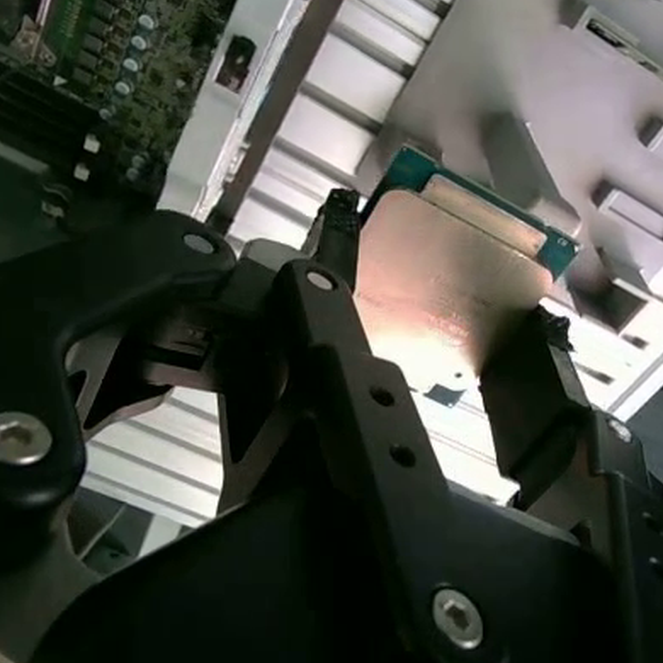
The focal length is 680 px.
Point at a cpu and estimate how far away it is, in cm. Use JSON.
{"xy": [471, 252], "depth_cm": 14.0}
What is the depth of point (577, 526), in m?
0.098
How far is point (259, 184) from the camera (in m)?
0.448
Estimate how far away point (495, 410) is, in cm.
14.8
